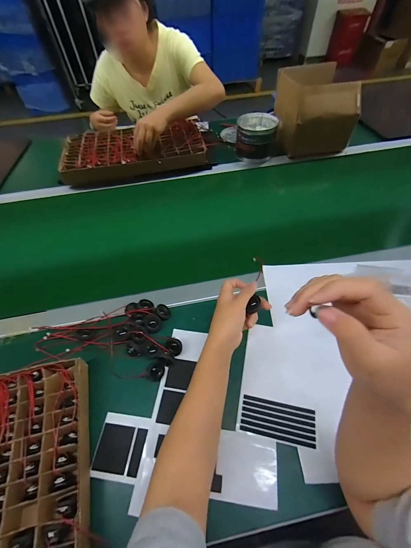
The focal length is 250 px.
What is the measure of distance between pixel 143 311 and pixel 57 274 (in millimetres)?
1046

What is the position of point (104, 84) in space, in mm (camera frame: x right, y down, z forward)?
(-391, -732, 974)

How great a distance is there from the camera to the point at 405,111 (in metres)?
1.154

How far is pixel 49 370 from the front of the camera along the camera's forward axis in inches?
16.21

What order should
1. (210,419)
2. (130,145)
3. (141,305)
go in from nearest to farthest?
(210,419)
(141,305)
(130,145)

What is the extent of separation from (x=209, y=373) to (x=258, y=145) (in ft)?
2.267

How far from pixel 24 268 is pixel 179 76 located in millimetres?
1096

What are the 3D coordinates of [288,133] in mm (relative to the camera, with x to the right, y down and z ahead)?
(261, -444, 795)

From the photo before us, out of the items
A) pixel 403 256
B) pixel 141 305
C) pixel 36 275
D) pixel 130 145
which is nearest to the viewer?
pixel 141 305

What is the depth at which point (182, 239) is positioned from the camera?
1473 millimetres

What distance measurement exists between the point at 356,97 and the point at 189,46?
56.4 cm

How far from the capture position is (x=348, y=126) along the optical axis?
77.0 cm

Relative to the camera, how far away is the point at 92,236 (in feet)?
4.665

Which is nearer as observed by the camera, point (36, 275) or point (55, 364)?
point (55, 364)

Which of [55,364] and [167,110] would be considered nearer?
[55,364]

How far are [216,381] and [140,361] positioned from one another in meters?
0.163

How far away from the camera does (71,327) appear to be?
0.481 metres

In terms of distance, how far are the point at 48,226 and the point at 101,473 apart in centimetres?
117.1

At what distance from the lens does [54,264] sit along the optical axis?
50.70 inches

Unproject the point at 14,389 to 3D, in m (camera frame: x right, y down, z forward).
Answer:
(-0.301, 0.182, 0.398)

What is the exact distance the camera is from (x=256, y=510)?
0.336m

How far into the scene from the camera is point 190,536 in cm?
25.4

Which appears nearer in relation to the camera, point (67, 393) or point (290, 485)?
point (290, 485)
